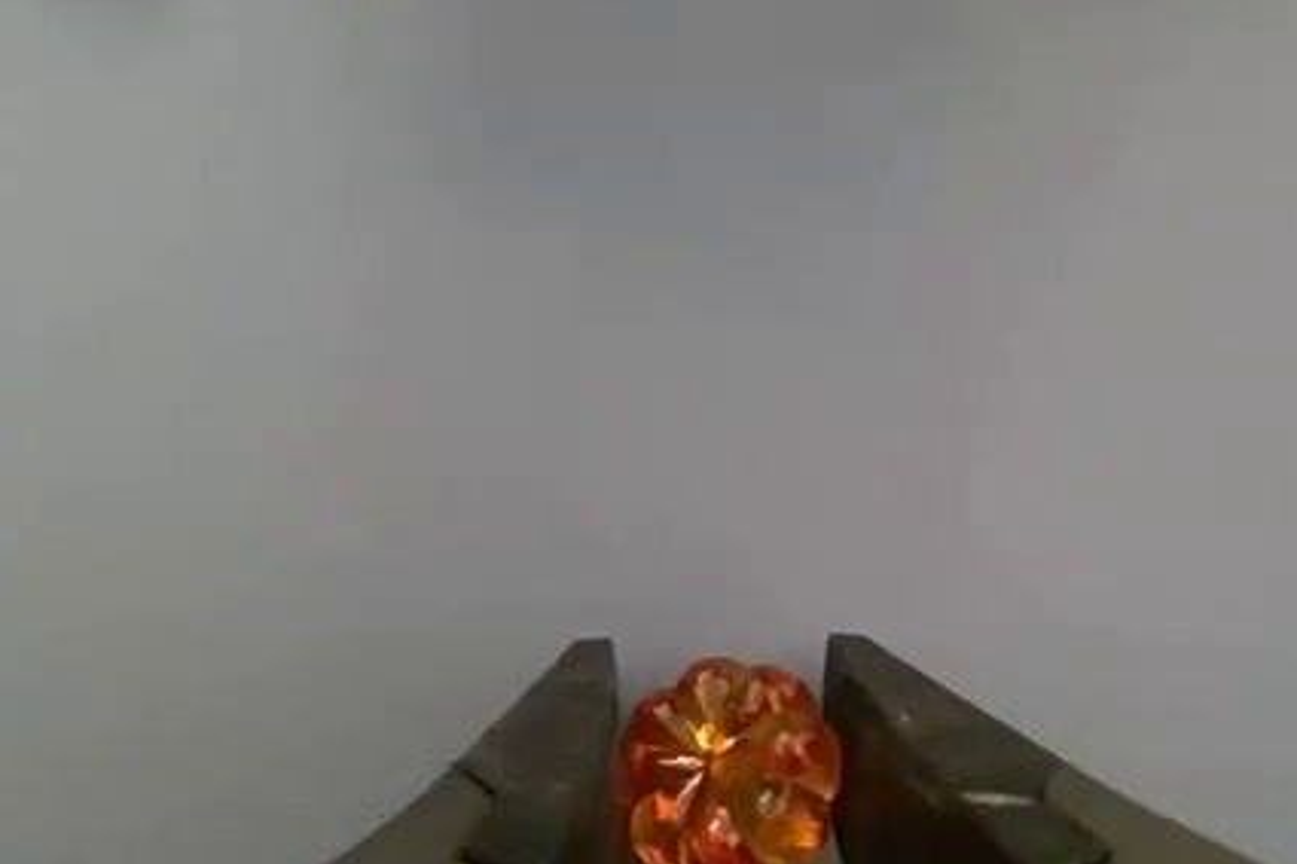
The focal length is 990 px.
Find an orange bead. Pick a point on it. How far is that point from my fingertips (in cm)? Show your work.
Where the fingertips would meet: pixel (712, 705), depth ≈ 10.9 cm
Orange bead: pixel (733, 764), depth ≈ 8.9 cm
Ahead = object depth - fingertip depth = 8.9 - 10.9 = -2.0 cm
Right of the fingertips ≈ 0.0 cm
Down from the fingertips ≈ 0.2 cm
Straight-line distance = √(ahead² + right² + down²) = √((-2.0)² + 0.0² + 0.2²) = 2.0 cm
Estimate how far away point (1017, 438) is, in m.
0.122
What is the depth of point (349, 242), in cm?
12.6
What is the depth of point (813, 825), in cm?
8.7
